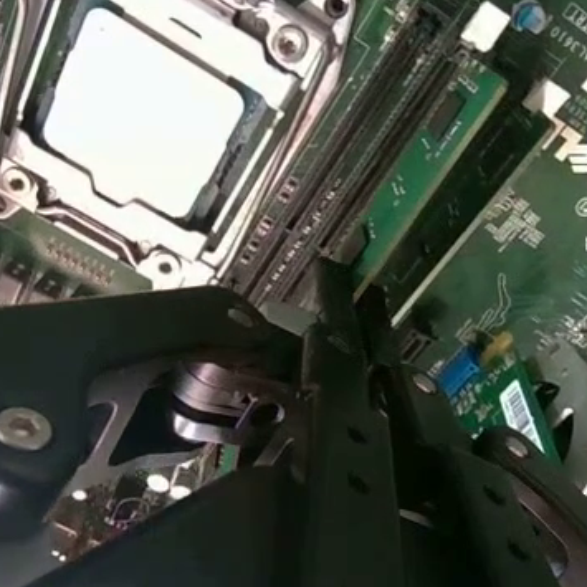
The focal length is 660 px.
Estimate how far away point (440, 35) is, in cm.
15.1
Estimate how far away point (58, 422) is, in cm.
7.8
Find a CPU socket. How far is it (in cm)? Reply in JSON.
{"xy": [174, 88], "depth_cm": 16.0}
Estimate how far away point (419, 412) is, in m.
0.121
